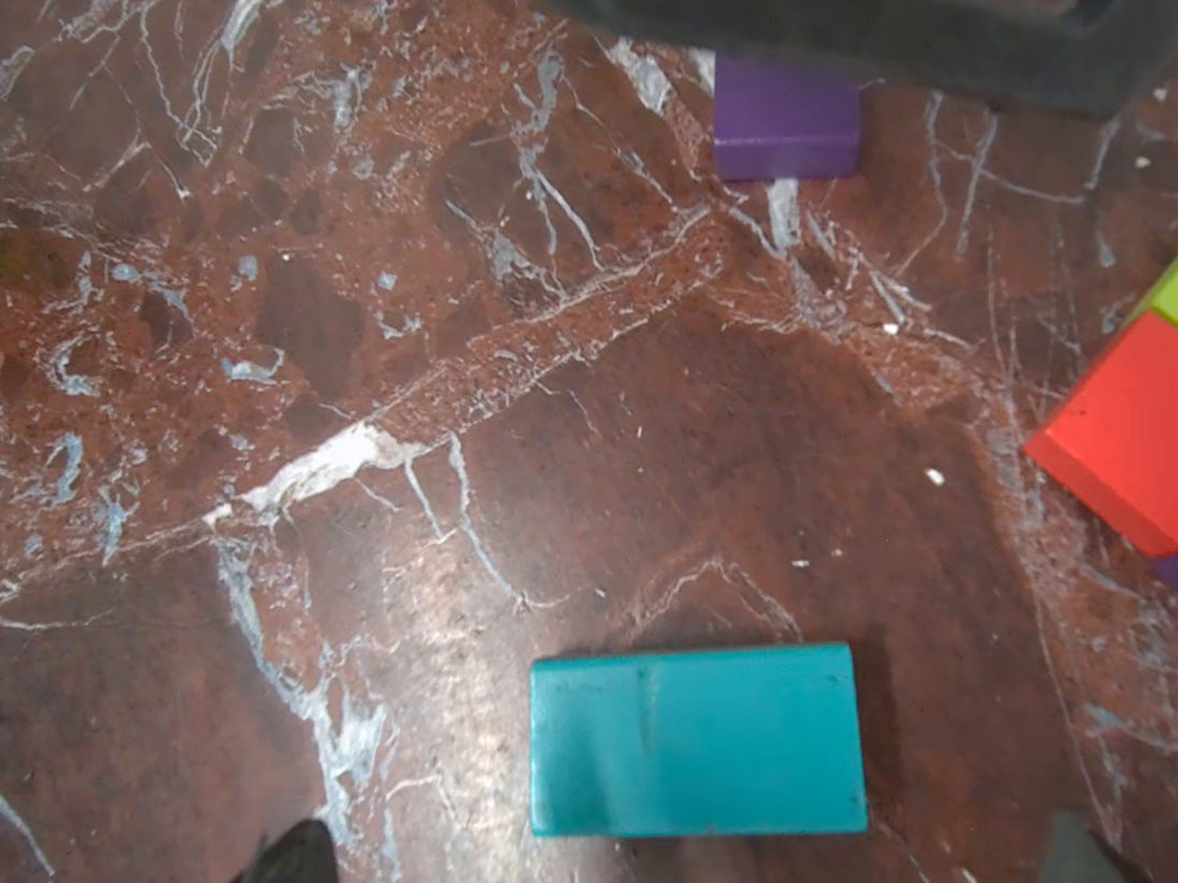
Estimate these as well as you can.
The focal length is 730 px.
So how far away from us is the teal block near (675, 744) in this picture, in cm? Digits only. 13.2
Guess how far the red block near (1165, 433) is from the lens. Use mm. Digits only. 129
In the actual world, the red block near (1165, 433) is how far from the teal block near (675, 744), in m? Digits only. 0.102
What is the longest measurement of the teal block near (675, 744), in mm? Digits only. 60
